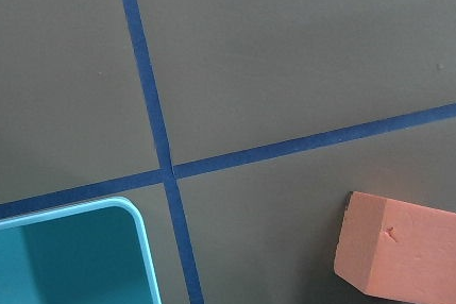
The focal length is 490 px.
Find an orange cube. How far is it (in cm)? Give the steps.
Position in the image: (402, 251)
Endpoints: (395, 299), (416, 205)
Size in pixels = √((416 - 395)² + (299 - 205)²) = 96 px
Actual size ≈ 5.9 cm
Distance = focal length · actual size / size in pixels = 490 · 5.9 / 96 = 30.1 cm
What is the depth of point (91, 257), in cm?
35.0
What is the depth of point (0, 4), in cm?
33.6
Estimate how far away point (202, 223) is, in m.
0.354
